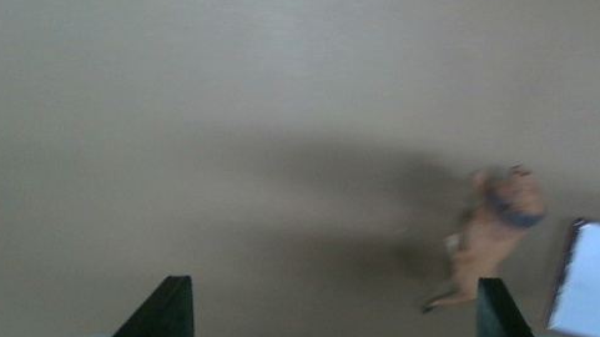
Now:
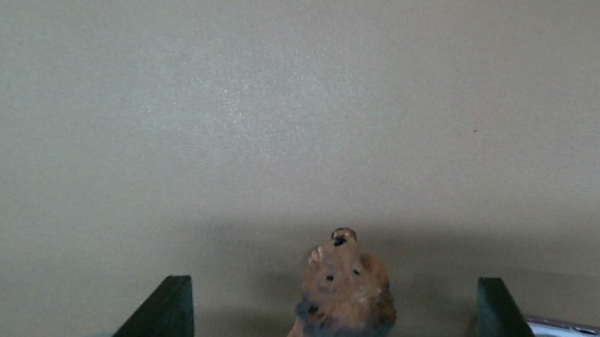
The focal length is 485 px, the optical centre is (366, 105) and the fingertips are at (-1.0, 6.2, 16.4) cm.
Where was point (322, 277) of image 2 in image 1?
[511, 190]
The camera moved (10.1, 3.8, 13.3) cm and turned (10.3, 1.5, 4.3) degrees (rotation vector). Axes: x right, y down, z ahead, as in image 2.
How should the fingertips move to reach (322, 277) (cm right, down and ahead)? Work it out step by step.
In image 1: (511, 190)
Lens distortion: small
With the camera's turn undone = (511, 190) rotated by (-10.3, -1.5, -4.3) degrees = (513, 271)
Disparity in x = 513 - 322 = 191 px
Pixels from centre = 513 - 366 = 147 px
Depth = (focal length * move right - pixels from centre * move ahead) / disparity = (485 * 10.1 - 147 * 13.3) / 191 = (4898.5 - 1955.1) / 191 = 2943.4 / 191 = 15.4 cm
Right of the camera = (x - centre x) * depth / focal length = (322 - 366) * 15.4 / 485 = -1.4 cm
Down from the camera = (y - centre y) * depth / focal length = (277 - 105) * 15.4 / 485 = 5.5 cm
From the fingertips = (right, down, depth) - fingertips = (-1.4, 5.5, 15.4) - (-1.0, 6.2, 16.4) = (-0.4, -0.7, -1.0) cm
Would closing now pinch that exact spot? yes
